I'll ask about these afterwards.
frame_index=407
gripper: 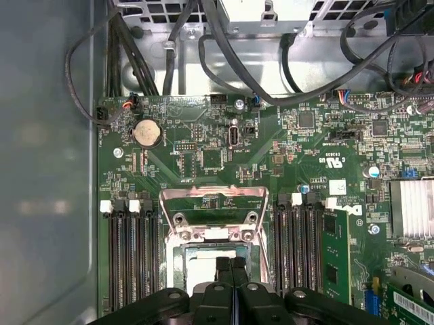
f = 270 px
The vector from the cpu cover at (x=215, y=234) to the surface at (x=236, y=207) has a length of 2.5 cm.
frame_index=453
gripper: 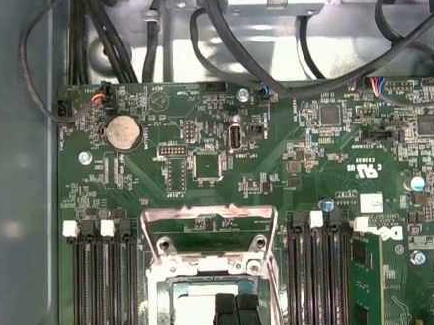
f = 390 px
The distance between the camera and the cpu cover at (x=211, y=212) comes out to 22.8 cm.
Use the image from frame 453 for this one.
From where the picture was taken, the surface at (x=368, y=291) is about 20.5 cm away.
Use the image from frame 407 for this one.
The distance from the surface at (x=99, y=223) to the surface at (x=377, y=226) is 21.0 cm.
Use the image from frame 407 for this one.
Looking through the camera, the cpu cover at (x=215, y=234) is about 19.9 cm away.
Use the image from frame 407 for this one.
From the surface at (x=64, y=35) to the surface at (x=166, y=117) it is 8.3 cm.
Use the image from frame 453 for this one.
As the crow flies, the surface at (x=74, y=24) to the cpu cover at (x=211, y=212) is 14.8 cm.
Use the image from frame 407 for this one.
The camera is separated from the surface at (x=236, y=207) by 20.5 cm.
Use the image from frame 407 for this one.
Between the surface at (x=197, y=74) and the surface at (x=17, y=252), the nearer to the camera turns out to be the surface at (x=17, y=252).
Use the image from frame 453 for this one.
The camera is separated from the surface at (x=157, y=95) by 23.4 cm.
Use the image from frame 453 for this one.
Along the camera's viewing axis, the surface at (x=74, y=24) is 25.0 cm out.
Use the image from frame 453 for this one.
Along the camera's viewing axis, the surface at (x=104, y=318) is 22.5 cm out.
